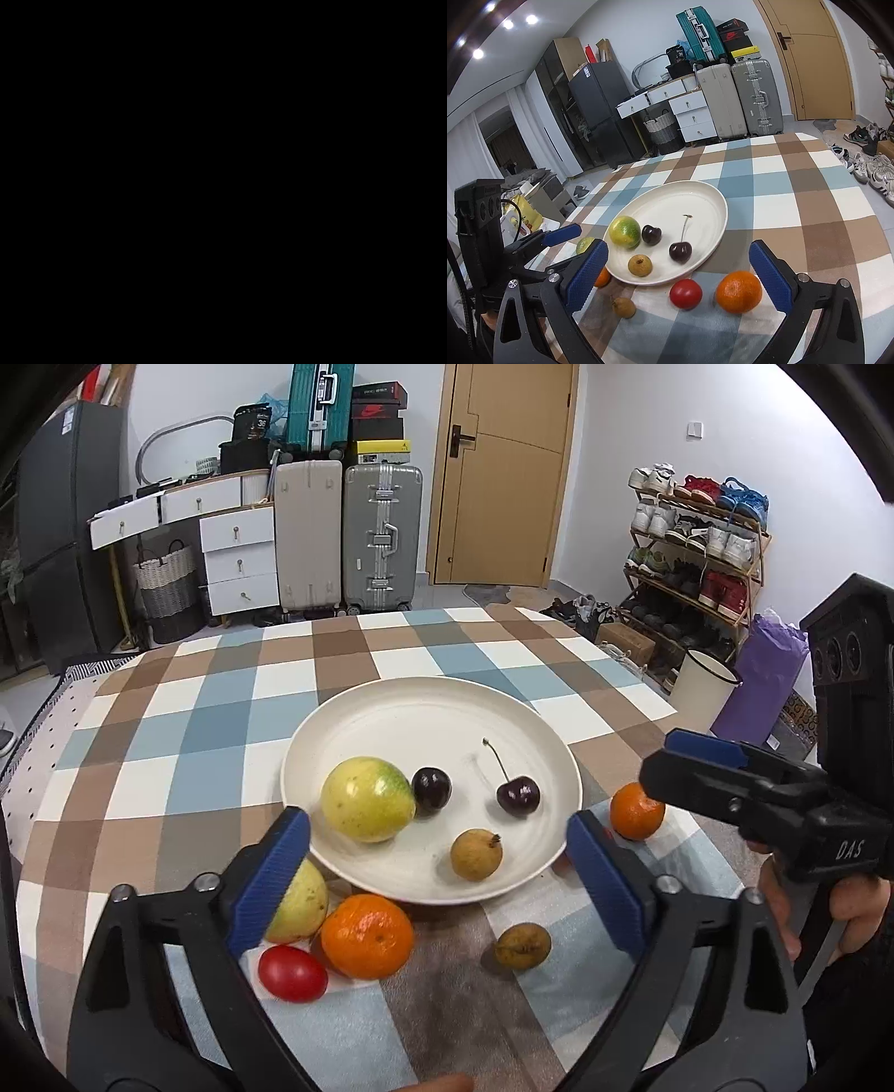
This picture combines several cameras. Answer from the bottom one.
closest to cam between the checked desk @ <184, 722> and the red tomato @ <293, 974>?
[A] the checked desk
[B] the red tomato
B
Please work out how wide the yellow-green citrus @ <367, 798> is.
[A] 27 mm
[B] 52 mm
B
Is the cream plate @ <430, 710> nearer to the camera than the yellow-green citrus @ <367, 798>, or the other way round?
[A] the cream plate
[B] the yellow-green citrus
B
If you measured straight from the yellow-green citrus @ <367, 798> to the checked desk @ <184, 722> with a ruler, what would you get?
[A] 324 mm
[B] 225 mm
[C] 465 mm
B
